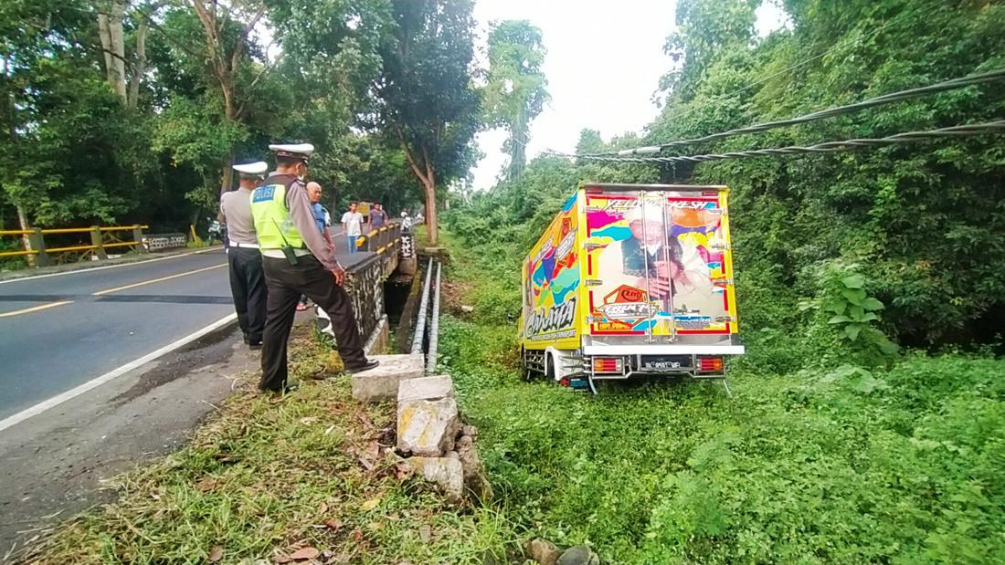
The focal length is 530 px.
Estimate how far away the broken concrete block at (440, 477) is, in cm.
335.4
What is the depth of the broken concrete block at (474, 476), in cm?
368.4
